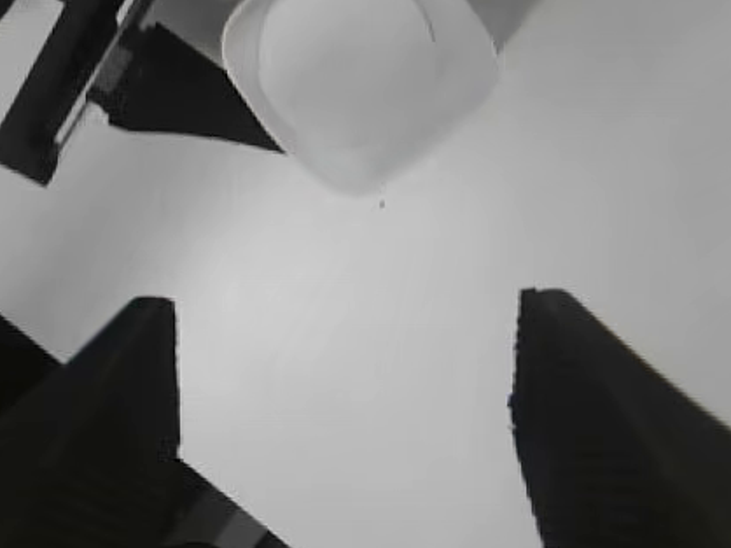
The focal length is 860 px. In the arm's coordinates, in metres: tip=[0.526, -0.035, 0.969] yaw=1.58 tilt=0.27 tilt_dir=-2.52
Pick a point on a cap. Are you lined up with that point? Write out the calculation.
Cap: pixel (355, 35)
Going straight down, the gripper lands at: (419, 142)
Offset right in the picture ≈ -0.007 m
Offset up in the picture ≈ 0.043 m
Picture right, in the arm's axes = (cos(yaw), sin(yaw)) = (cos(1.58), sin(1.58)) = (-0.009, 1.000)
Picture up, in the arm's axes = (-sin(yaw), cos(yaw)) = (-1.000, -0.009)
Move = offset right × picture right + offset up × picture up = -0.007 × (-0.009, 1.000) + 0.043 × (-1.000, -0.009) = (-0.043, -0.007) m
New position = tip + move = (0.526, -0.035) + (-0.043, -0.007) = (0.483, -0.042) m
Distance to move = √((-0.043)² + (-0.007)²) = 0.044 m
Lined up (within 0.02 m)? 0.044 ≥ 0.02, so no
